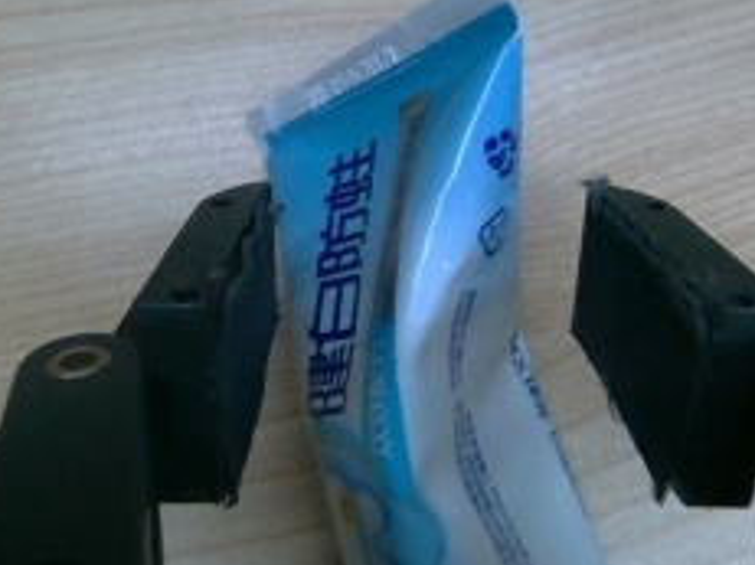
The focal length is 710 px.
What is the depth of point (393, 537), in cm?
8.4
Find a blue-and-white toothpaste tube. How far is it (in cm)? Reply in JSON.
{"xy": [390, 135], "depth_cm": 10.6}
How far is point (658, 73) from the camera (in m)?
0.138
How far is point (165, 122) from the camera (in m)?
0.135
